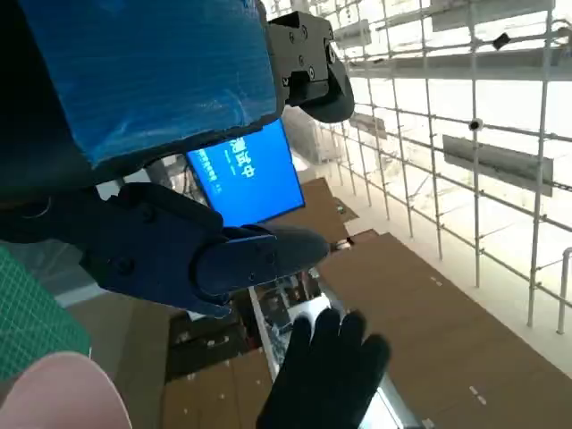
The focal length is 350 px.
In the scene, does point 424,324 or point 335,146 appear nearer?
point 424,324

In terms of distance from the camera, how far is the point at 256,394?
101.85 inches

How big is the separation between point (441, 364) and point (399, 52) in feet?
9.43

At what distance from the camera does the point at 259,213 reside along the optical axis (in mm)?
1392

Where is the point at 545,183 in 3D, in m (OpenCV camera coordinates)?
(1.894, -0.241, 2.521)

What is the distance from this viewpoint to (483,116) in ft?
9.34

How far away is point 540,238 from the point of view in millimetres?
2702

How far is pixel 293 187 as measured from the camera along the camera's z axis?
4.538 feet

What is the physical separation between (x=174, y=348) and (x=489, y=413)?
2.43 m

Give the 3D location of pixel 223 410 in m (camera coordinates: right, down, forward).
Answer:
(-0.439, 1.393, 2.500)

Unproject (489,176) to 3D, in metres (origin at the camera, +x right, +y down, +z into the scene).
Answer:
(1.741, -0.343, 2.964)

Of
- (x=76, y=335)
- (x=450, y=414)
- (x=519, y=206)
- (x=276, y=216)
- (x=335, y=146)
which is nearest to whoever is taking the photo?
(x=76, y=335)

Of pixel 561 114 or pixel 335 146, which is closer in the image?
pixel 561 114

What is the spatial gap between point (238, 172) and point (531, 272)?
2.70 m

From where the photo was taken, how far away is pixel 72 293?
1.45 m

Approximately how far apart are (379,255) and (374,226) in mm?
937

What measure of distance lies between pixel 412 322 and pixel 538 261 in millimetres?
1138

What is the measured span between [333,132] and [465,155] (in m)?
2.35

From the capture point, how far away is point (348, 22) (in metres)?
4.09

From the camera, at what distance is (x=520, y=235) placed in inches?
113.29

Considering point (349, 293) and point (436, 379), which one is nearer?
point (436, 379)

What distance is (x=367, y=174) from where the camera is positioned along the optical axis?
4885mm

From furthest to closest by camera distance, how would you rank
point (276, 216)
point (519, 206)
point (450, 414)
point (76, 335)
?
point (519, 206)
point (450, 414)
point (276, 216)
point (76, 335)
